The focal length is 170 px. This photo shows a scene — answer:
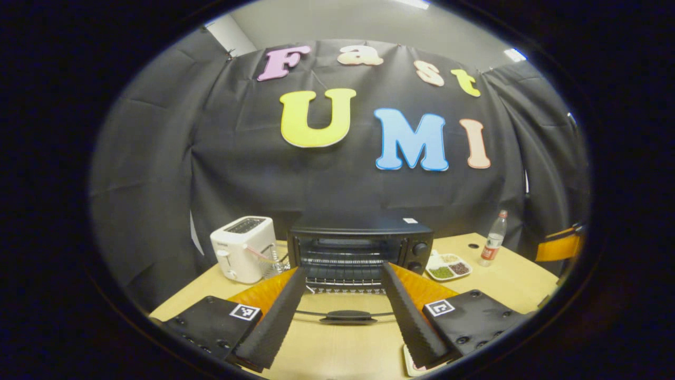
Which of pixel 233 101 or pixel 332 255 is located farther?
pixel 233 101

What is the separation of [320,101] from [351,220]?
25.01 inches

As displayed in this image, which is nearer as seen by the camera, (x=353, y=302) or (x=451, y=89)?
(x=353, y=302)

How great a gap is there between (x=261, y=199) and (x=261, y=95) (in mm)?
617

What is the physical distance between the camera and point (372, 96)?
679 millimetres

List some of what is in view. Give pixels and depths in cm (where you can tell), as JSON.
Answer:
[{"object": "black electric oven", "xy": [358, 245], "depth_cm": 57.3}, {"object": "white toaster", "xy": [243, 247], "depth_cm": 37.4}, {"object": "wire basket", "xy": [271, 261]}]

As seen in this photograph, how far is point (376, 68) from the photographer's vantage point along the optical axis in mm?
656

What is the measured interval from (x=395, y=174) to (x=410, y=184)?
3.49 inches

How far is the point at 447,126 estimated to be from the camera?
68.1 cm

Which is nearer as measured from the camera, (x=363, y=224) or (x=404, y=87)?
(x=363, y=224)

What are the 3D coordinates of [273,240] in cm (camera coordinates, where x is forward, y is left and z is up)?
(56.8, 23.7, -19.6)

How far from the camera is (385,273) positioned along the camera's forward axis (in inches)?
5.22

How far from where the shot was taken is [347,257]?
52.2 cm

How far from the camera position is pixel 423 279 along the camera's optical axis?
10.1 centimetres

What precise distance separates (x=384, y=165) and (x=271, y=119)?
575 mm

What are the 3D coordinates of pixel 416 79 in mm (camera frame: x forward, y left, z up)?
(655, -438, 721)

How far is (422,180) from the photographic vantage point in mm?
707

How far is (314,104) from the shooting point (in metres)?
0.693
